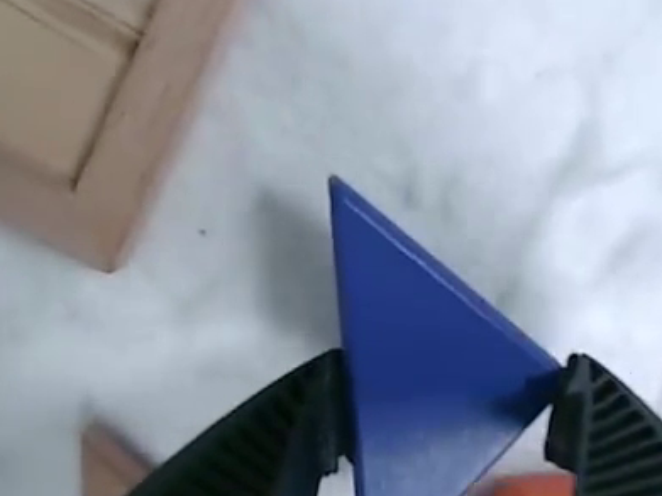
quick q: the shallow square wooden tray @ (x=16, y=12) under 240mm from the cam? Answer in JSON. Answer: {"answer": true}
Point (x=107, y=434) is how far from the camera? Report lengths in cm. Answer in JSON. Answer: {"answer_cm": 14.3}
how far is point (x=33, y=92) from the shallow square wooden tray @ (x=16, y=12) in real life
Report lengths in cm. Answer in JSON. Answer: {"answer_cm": 1.2}
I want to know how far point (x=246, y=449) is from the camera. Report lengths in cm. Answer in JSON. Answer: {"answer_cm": 10.2}
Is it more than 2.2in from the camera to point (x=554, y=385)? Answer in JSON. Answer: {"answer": true}
